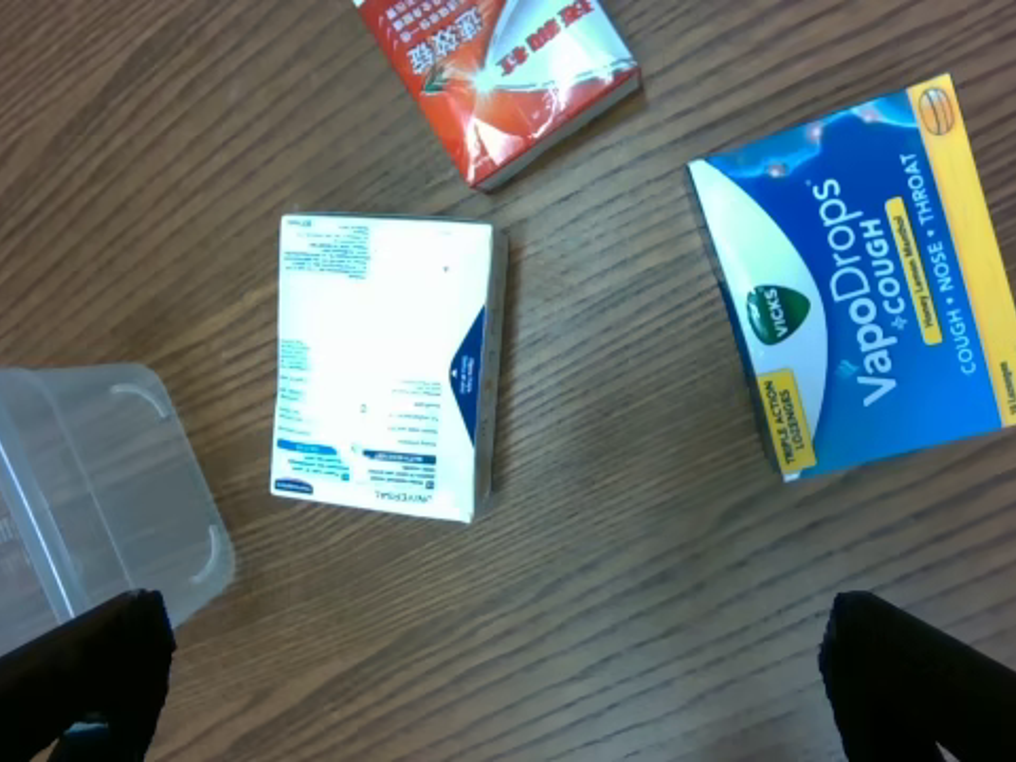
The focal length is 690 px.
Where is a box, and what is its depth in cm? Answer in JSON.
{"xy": [843, 204], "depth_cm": 21.8}
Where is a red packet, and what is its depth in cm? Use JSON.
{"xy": [515, 66], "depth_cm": 23.4}
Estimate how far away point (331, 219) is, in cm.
24.9
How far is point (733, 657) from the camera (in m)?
0.27
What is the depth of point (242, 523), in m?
0.32
